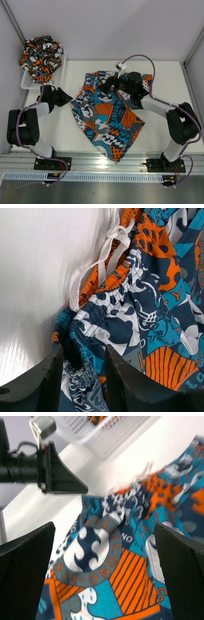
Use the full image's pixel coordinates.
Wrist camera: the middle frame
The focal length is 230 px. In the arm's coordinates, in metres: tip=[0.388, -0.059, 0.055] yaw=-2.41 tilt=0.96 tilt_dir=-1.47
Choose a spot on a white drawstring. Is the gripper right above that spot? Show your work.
White drawstring: pixel (109, 247)
Spot straight below the gripper: (50, 331)
Gap right in the picture ≈ 0.061 m
Gap up in the picture ≈ 0.068 m
Picture right, in the arm's axes = (cos(yaw), sin(yaw)) = (cos(-2.41), sin(-2.41)) = (-0.744, -0.668)
Picture up, in the arm's axes = (-sin(yaw), cos(yaw)) = (0.668, -0.744)
Move = gap right × picture right + gap up × picture up = 0.061 × (-0.744, -0.668) + 0.068 × (0.668, -0.744) = (0.000, -0.091) m
New position = tip + move = (0.388, -0.059) + (0.000, -0.091) = (0.388, -0.150) m
Distance to move = √(0.000² + (-0.091)²) = 0.091 m
Lined up (within 0.02 m)? 0.091 ≥ 0.02, so no
